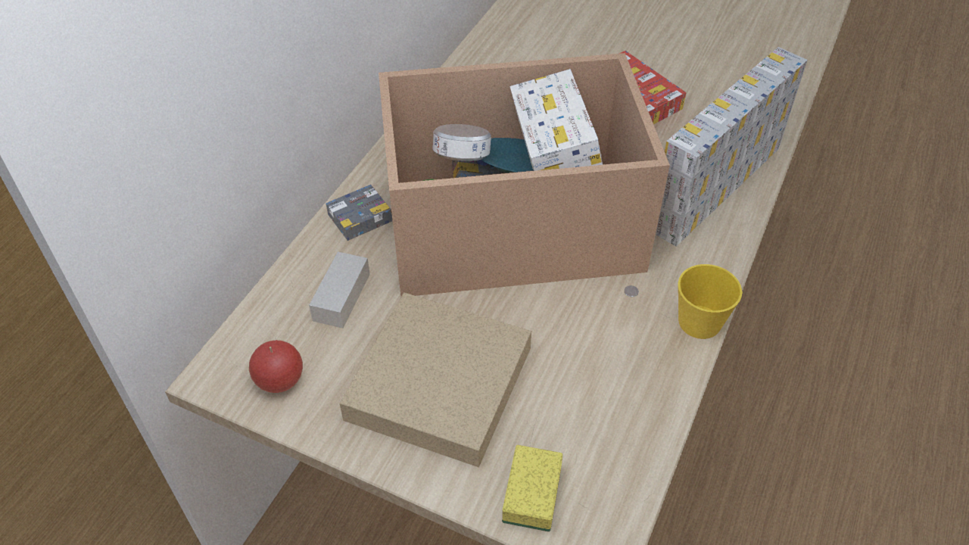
Q: How much is the distance from the can at (461, 142) to the box at (437, 378), in metres? Round it. Number only.
A: 0.3
Q: What's the z-distance of the cup at (706, 295) from the camera, in metres? Round it. Number only.
A: 1.3
Q: In this picture, how far from the camera is the can at (461, 142), in metres? Round it. Number only.
A: 1.3
Q: between the spot at (449, 393) and the spot at (509, 95) which is further from camera
A: spot at (509, 95)
Q: Report the depth value at the box at (437, 378). [metres] Round it. Number only.
A: 1.2
Q: Of the spot at (664, 537) and the spot at (415, 261), which one is farther from the camera?
A: spot at (664, 537)
